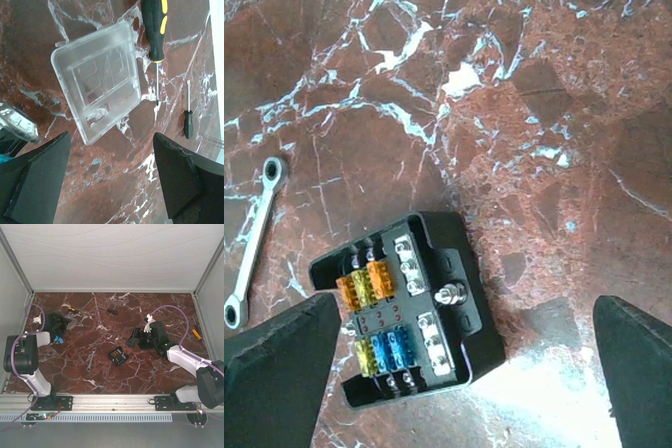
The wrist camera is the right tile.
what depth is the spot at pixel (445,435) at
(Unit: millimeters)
254 millimeters
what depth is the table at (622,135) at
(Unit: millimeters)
198 millimeters
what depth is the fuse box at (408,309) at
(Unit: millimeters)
234 millimeters
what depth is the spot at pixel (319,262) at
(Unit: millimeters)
261 millimeters
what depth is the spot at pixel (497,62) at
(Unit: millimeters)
231 millimeters
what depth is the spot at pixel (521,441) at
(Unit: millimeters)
228 millimeters
